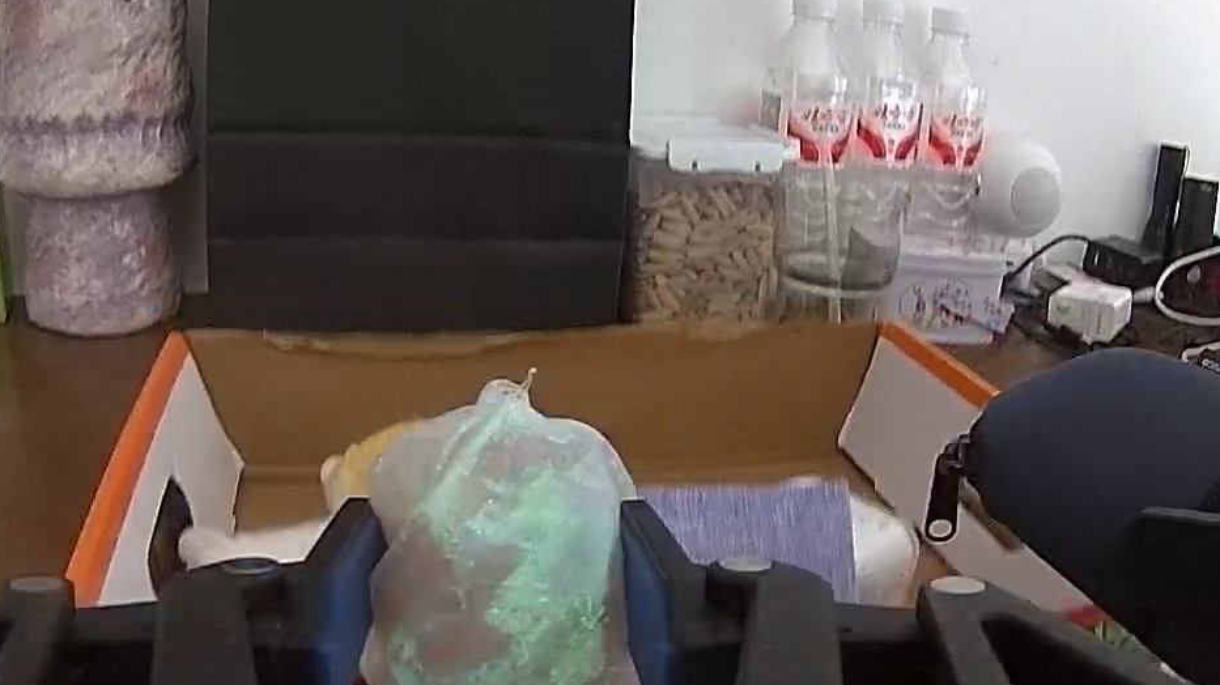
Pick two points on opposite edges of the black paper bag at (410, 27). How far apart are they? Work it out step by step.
True span ~ 25.2 cm
Edges: (209, 21), (632, 35)
Apparent span = sqrt((632 - 209)**2 + (35 - 21)**2) = 423 px
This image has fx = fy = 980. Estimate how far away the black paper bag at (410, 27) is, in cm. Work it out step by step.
Distance from the camera = focal length * true span / apparent span = 980 * 25.2 / 423 = 58.4 cm
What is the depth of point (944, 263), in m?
0.62
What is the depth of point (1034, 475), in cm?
18.8
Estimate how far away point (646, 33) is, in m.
0.69
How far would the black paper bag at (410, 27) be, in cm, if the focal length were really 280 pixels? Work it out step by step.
Distance from the camera = focal length * true span / apparent span = 280 * 25.2 / 423 = 16.7 cm
